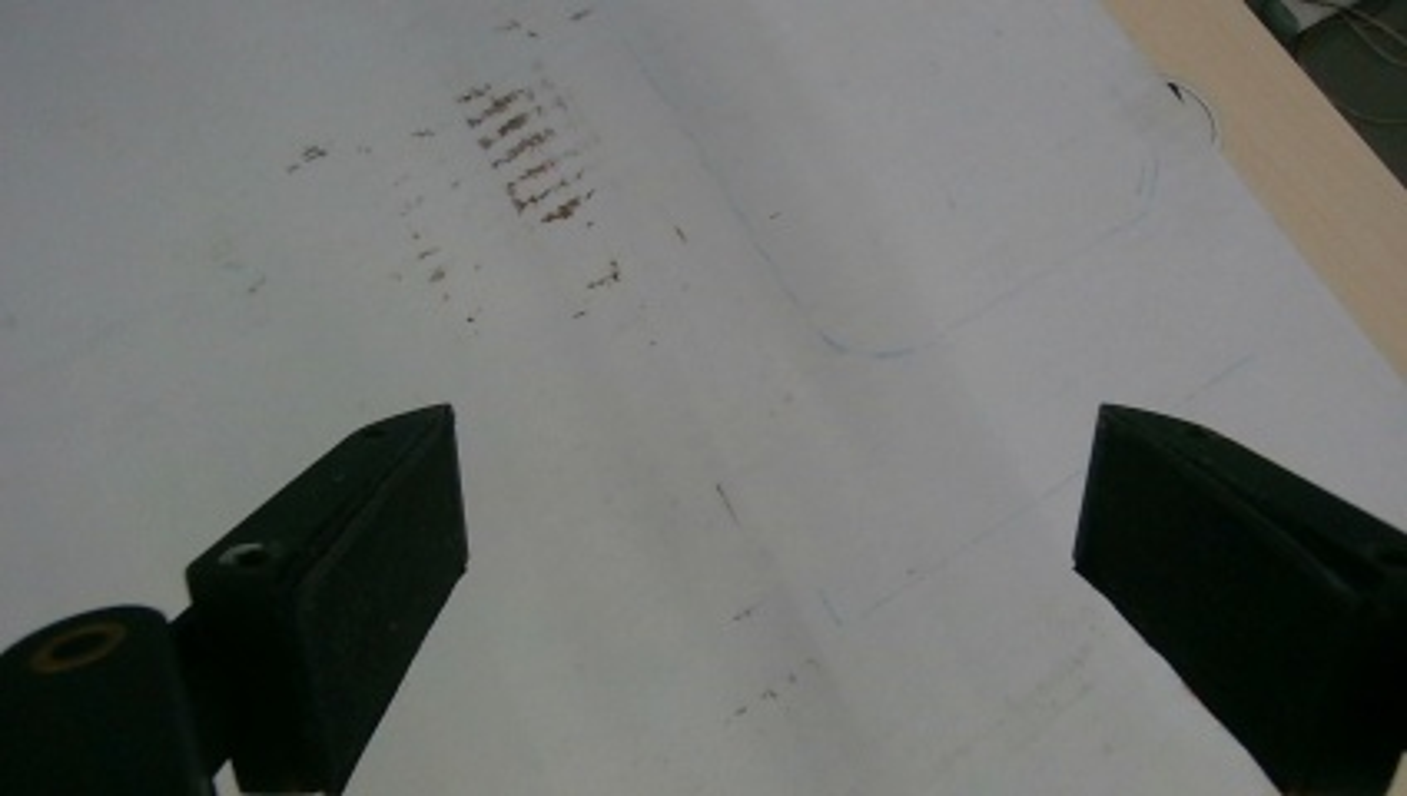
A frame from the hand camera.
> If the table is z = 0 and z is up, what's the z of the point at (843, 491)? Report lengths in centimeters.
0.0 cm
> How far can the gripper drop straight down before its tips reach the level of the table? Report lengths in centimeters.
15.3 cm
